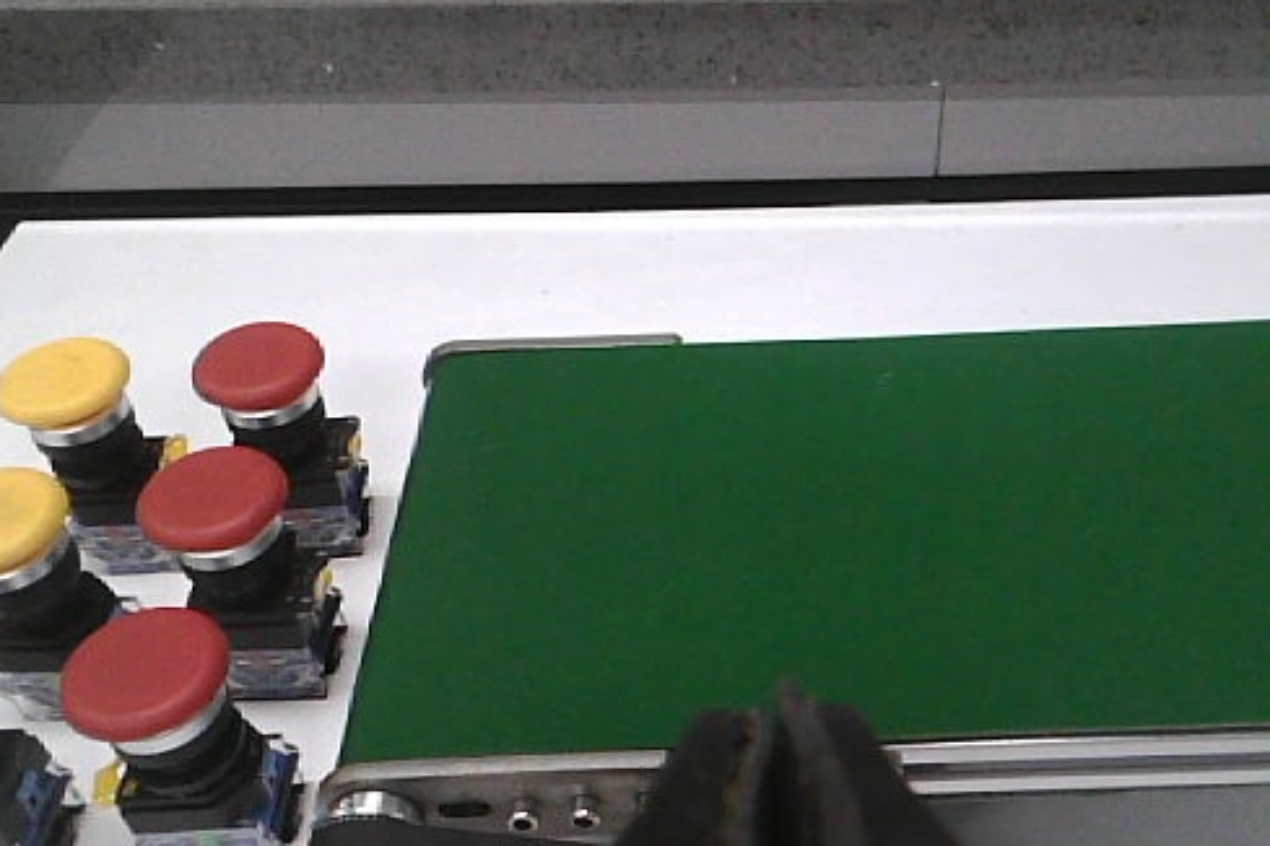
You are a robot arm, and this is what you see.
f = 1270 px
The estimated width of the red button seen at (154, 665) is 0.037 m.
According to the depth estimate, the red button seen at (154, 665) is 0.303 m from the camera.
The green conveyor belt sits 0.338 m from the camera.
